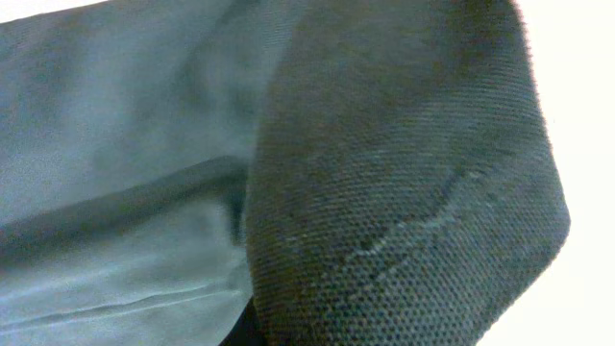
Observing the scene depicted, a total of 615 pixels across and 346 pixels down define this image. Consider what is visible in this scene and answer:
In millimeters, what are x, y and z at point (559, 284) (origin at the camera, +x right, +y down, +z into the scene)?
(195, 85, 235)

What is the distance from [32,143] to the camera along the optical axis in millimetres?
117

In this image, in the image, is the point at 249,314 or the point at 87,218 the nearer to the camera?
the point at 249,314

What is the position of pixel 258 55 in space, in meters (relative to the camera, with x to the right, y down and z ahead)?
(-0.017, -0.043, 0.115)

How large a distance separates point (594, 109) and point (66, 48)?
0.801 feet

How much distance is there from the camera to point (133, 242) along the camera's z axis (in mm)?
143

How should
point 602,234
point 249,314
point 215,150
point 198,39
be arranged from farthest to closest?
point 602,234 → point 215,150 → point 198,39 → point 249,314

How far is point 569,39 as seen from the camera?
145 mm

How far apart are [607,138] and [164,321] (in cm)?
27.4

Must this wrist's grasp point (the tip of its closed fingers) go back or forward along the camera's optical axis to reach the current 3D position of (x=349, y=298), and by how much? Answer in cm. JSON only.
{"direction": "back", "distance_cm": 3.8}

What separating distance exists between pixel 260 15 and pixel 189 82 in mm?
36

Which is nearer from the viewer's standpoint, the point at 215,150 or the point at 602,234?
the point at 215,150

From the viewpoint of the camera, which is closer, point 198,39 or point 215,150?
point 198,39

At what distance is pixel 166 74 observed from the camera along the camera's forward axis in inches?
4.55

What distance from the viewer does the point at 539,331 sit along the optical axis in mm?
263

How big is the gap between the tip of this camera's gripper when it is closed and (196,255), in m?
0.078

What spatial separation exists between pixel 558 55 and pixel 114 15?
192 mm

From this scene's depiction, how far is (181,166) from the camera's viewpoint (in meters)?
0.135

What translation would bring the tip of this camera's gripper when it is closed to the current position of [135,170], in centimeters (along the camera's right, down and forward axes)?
(-7.2, -3.6, 3.8)

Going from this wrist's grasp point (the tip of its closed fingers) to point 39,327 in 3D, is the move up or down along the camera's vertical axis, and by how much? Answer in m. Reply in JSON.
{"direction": "down", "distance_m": 0.047}

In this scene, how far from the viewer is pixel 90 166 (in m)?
0.128

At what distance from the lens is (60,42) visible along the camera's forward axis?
0.106 metres

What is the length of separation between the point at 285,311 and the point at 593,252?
0.887 ft

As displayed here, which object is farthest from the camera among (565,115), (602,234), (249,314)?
(602,234)

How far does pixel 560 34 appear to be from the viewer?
14.3 centimetres

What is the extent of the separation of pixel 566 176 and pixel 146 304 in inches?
9.93

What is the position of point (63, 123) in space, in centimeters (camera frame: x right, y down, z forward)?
(-9.0, -1.8, 11.5)
